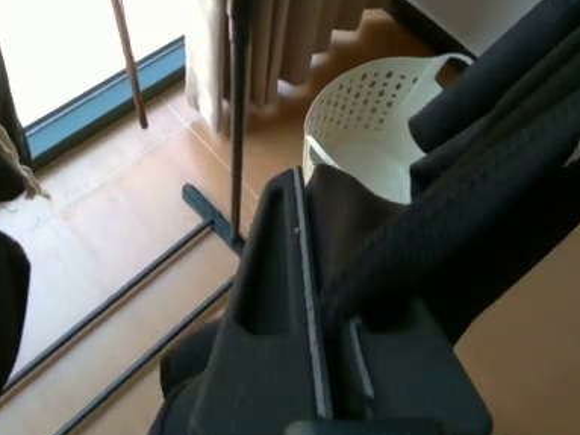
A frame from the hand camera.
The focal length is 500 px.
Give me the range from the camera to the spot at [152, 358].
about 1.166 m
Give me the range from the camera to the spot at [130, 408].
about 1.126 m
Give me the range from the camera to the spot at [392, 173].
about 1.434 m
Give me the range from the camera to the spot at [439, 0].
about 1.571 m
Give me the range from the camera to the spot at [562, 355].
about 1.313 m
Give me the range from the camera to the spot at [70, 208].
about 1.286 m
